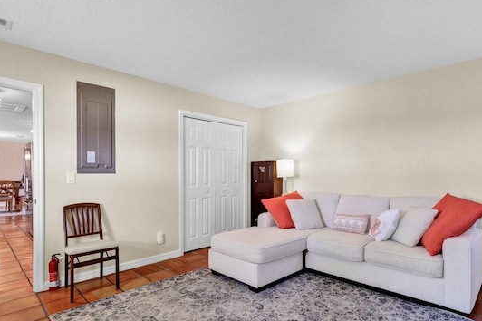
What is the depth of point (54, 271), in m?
2.799
